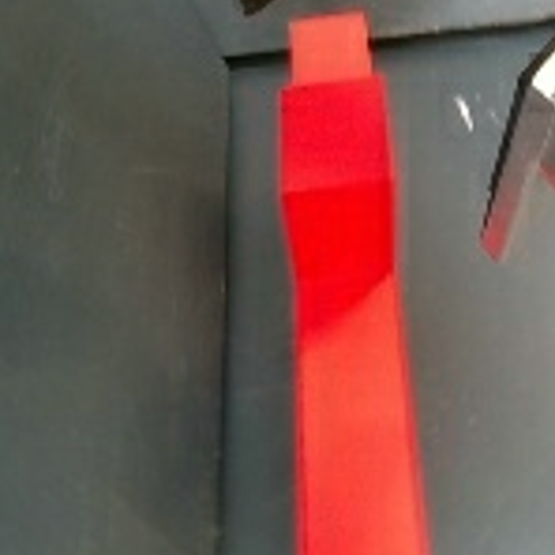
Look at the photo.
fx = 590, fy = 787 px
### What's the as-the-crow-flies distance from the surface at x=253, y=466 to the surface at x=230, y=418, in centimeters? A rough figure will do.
Around 2 centimeters

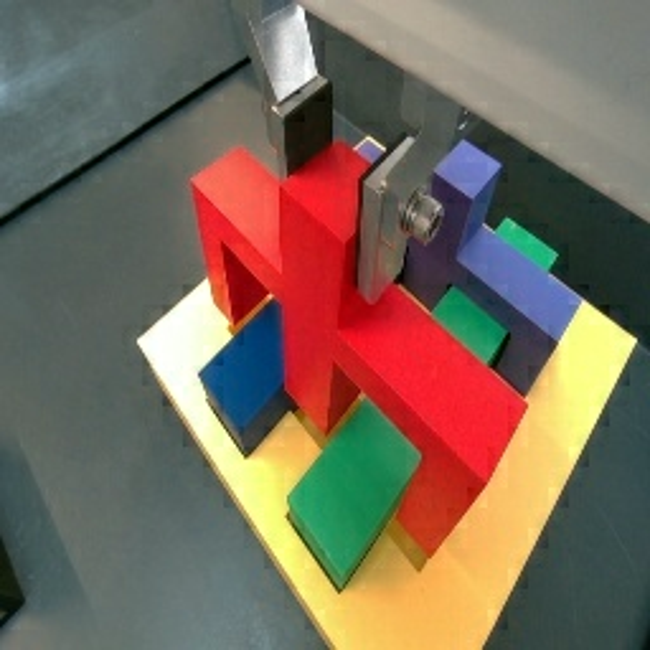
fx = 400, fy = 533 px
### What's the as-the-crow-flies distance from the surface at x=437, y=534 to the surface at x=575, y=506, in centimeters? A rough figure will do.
Around 16 centimeters

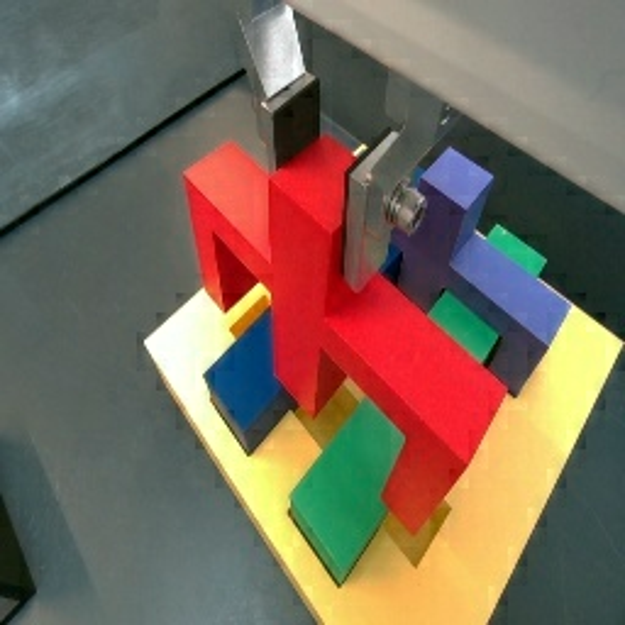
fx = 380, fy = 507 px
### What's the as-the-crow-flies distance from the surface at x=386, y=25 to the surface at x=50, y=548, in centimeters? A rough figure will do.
Around 31 centimeters

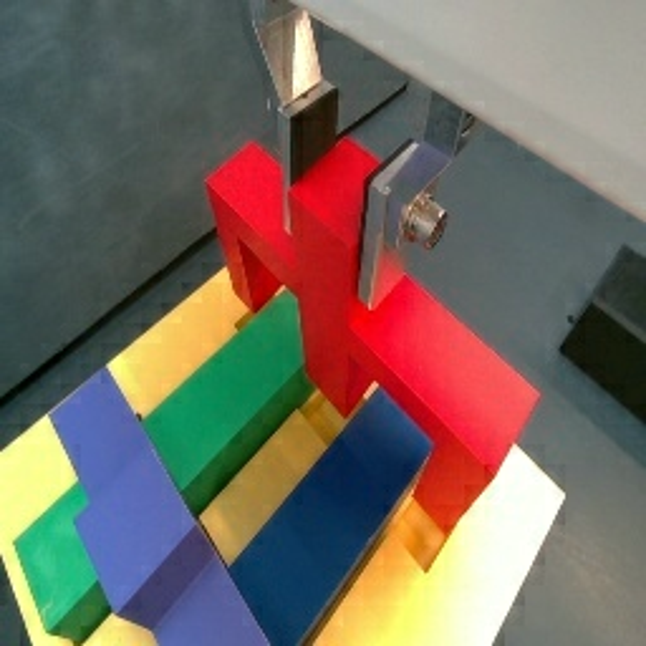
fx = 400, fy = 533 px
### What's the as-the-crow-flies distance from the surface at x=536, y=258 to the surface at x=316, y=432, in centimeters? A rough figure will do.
Around 26 centimeters

